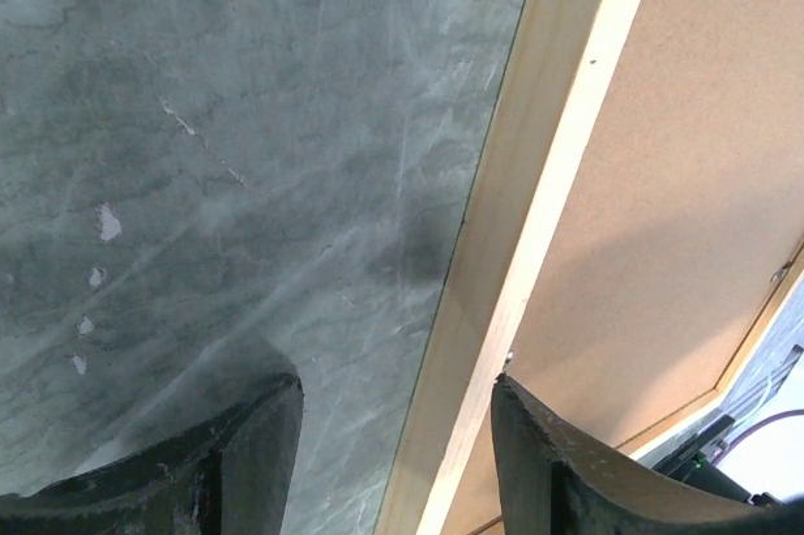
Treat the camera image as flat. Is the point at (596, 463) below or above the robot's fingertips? Below
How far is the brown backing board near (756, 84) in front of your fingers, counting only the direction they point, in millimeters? 119 millimeters
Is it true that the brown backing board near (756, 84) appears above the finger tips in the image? Yes
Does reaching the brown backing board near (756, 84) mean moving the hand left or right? Right
